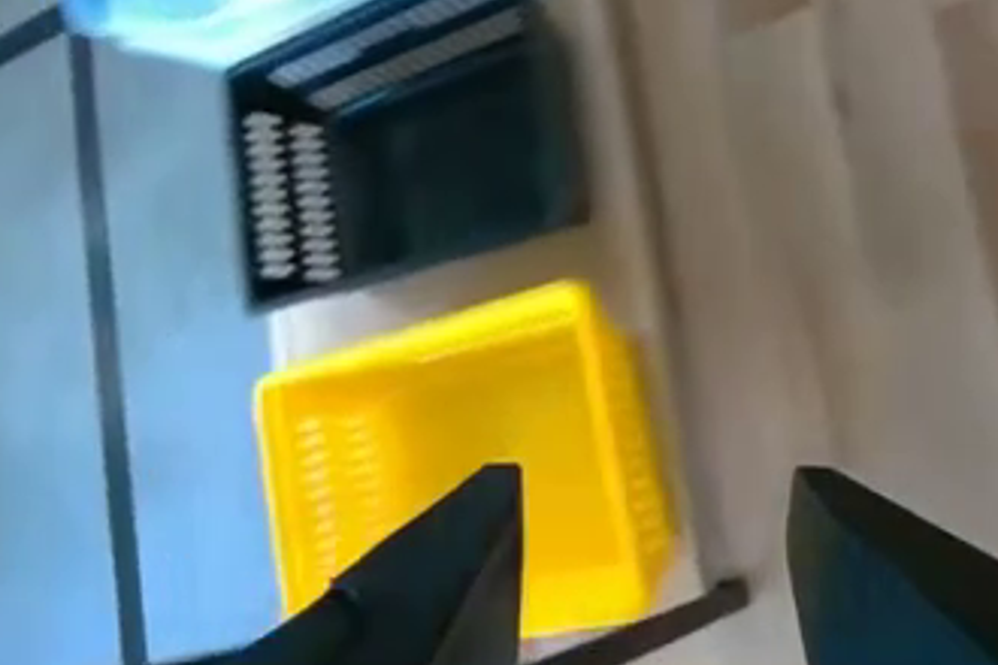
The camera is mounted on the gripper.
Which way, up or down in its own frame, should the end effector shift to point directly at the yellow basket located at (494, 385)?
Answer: down
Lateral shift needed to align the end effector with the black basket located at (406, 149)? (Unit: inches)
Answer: 4.0 inches left
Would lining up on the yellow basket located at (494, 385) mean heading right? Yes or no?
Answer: no
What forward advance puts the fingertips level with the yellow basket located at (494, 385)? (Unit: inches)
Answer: 12.2 inches
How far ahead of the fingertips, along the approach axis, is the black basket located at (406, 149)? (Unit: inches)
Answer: 15.6 inches
